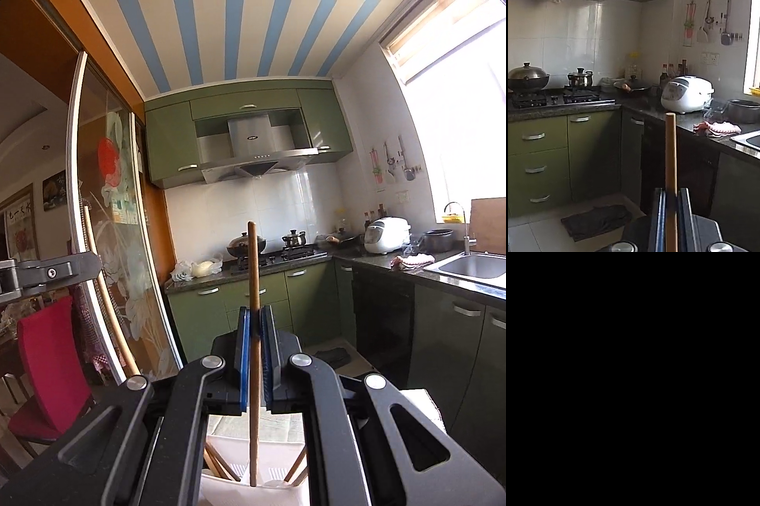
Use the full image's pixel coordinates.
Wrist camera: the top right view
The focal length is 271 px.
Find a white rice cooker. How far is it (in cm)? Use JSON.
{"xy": [687, 94], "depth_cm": 160.5}
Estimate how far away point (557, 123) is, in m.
1.591
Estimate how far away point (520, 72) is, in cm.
153.5
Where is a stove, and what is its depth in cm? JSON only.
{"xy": [559, 98], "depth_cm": 175.8}
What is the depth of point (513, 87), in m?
1.556
